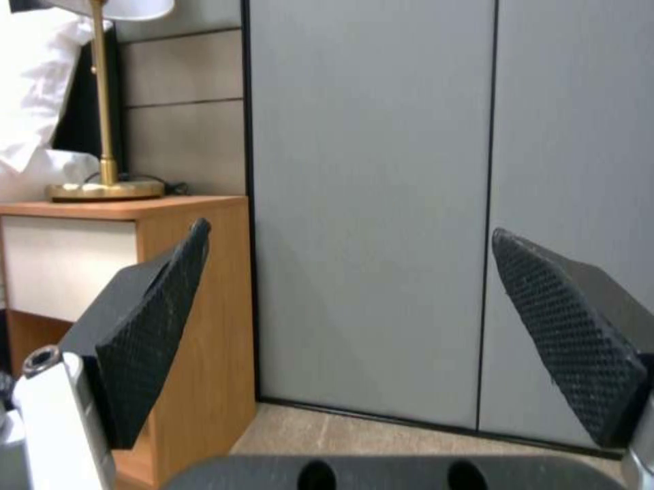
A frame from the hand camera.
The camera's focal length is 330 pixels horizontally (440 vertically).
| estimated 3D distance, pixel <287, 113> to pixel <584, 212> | 0.660 m. |
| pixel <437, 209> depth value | 0.740 m. |
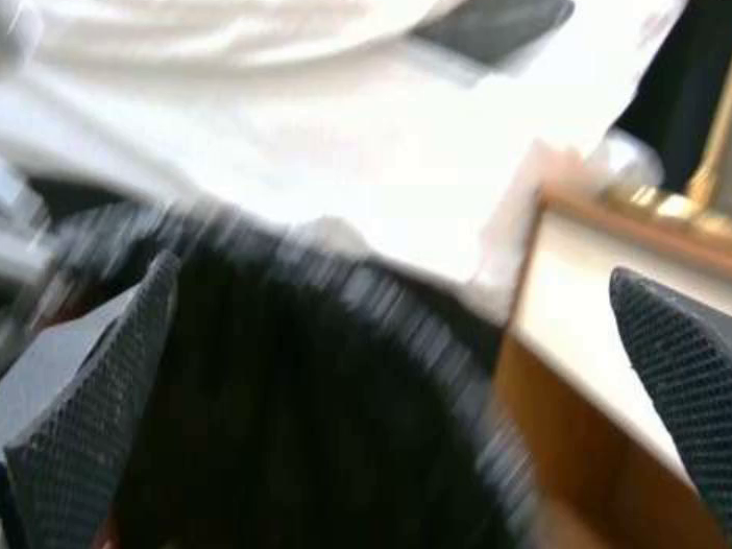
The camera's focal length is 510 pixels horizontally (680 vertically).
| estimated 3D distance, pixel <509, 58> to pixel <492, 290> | 0.293 m. |
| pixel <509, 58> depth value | 0.804 m. |
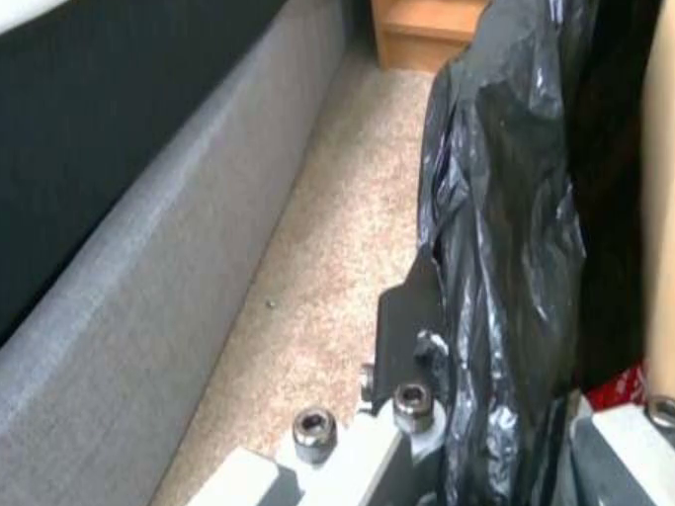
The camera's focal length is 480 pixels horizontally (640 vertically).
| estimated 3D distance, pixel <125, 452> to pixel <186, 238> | 0.158 m. |
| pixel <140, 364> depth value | 0.453 m. |
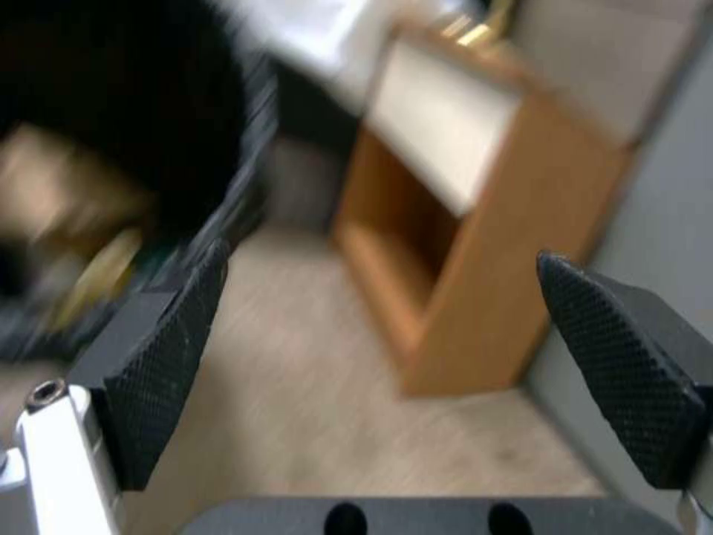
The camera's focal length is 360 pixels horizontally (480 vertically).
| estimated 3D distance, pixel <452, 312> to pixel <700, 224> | 0.426 m. |
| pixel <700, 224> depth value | 0.586 m. |
